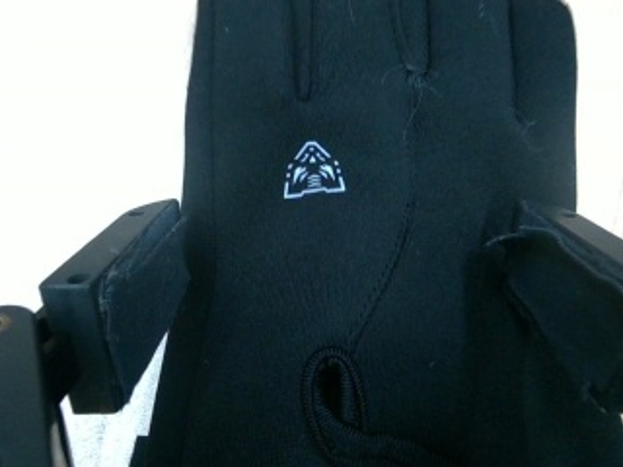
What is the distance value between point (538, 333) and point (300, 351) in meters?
0.054

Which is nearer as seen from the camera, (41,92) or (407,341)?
(407,341)

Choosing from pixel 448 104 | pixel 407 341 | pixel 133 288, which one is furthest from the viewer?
pixel 448 104

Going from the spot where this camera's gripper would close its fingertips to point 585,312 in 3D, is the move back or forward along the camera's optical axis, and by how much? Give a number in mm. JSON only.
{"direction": "back", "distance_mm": 37}

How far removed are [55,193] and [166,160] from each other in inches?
1.27

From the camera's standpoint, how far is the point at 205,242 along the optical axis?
0.352ft

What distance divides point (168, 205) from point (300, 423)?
0.057 metres

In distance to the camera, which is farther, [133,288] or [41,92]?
[41,92]

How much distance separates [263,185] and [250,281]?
0.083 ft

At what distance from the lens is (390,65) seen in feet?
0.404

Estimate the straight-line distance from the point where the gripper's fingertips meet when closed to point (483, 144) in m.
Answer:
0.045

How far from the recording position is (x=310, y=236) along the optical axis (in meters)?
0.105

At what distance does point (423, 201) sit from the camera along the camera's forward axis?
10.9 cm

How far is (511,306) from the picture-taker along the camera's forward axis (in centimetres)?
10.1

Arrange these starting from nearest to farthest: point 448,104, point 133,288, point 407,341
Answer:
point 133,288, point 407,341, point 448,104

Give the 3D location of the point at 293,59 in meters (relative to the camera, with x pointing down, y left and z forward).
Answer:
(-0.051, 0.005, 0.123)

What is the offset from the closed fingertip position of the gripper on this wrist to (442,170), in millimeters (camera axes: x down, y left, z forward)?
(-19, -24, 2)

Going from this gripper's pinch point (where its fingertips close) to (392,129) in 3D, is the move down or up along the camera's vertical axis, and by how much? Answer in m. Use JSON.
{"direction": "up", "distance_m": 0.031}

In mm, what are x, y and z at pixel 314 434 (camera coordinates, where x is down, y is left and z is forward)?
(43, -1, 90)

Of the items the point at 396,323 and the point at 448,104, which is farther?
the point at 448,104

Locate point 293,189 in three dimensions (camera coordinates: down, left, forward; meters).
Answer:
(-0.011, 0.005, 0.110)

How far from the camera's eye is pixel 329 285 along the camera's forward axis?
0.100 m

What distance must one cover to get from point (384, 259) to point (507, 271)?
0.099 ft

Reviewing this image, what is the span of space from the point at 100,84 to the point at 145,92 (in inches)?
0.56

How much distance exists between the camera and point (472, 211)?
10.9cm

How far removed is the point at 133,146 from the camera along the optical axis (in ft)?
0.409

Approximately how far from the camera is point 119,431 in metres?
0.096
